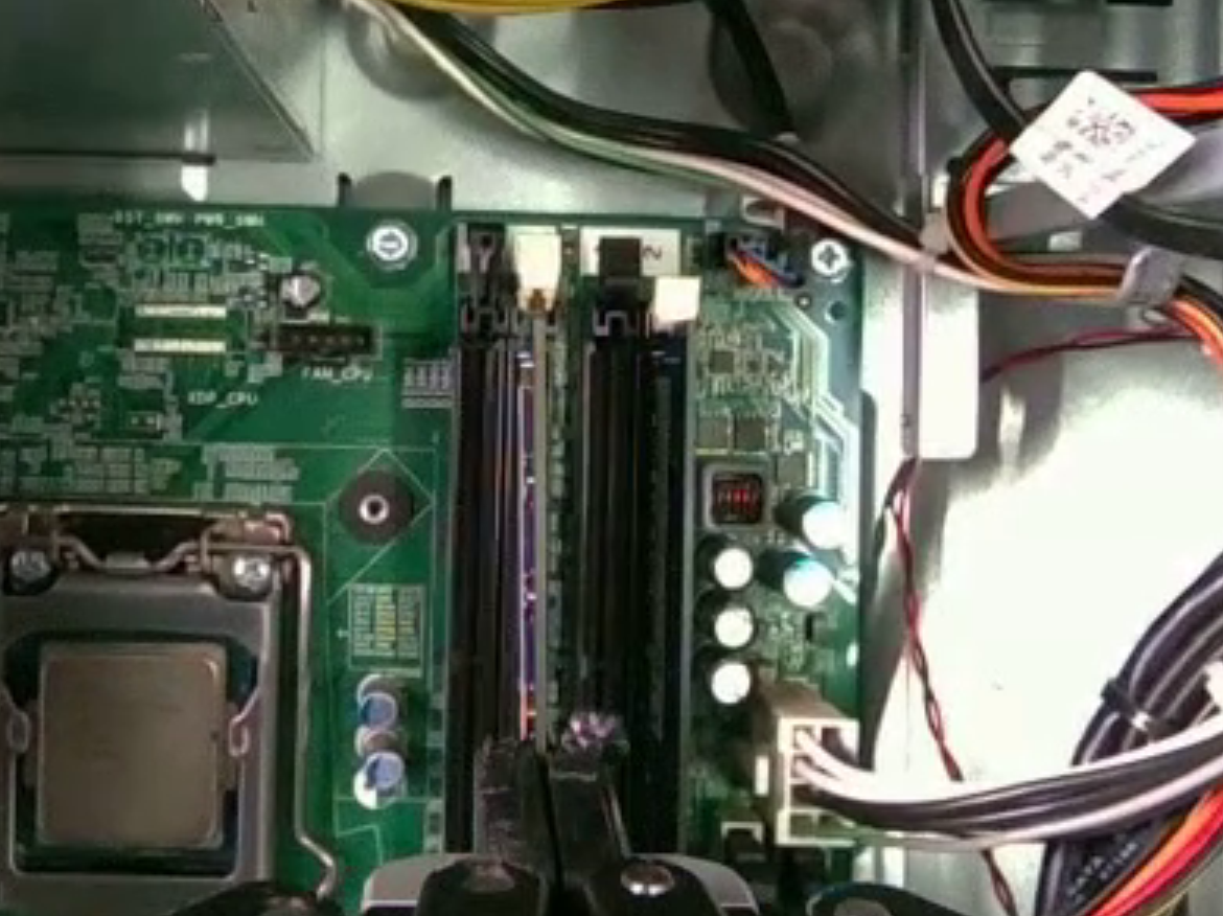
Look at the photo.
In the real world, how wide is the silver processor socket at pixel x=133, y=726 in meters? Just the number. 0.030
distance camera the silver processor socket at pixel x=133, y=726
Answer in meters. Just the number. 0.198
